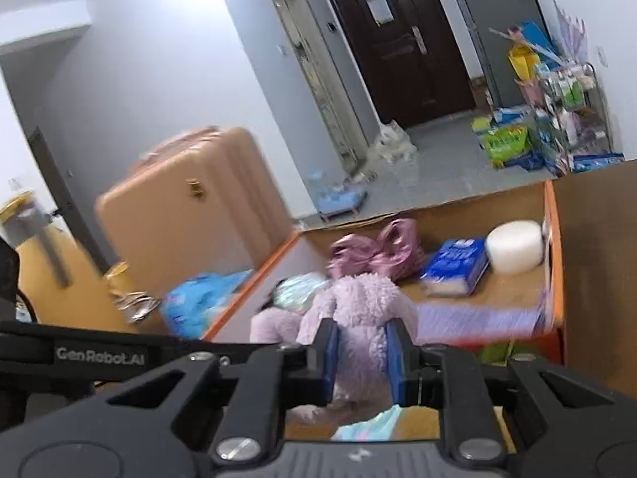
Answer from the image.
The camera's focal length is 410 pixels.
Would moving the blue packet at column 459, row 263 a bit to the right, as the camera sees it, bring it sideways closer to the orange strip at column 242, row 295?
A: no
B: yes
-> A
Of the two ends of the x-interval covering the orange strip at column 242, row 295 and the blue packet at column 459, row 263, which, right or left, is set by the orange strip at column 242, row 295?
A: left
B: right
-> A
